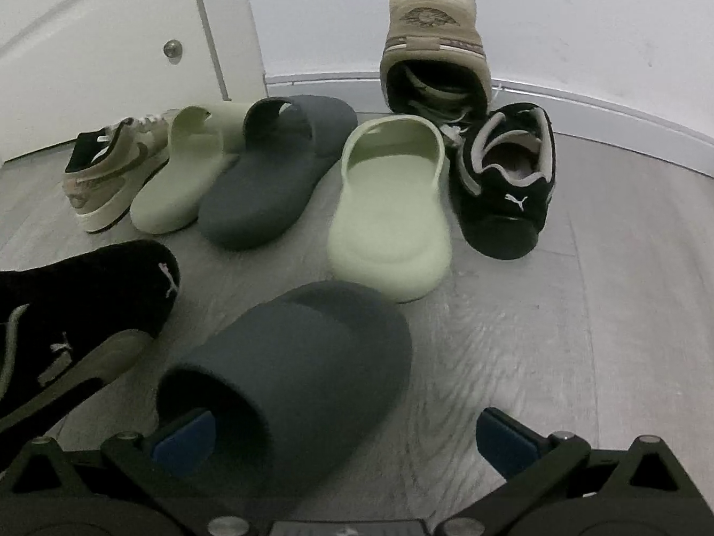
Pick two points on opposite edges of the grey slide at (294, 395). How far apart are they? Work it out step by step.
True size ≈ 10.0 cm
Edges: (239, 317), (343, 464)
Size in the image = √((343 − 239)² + (464 − 317)²) = 180 px
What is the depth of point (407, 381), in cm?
24.8
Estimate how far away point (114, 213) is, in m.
0.405
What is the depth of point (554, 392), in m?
0.230
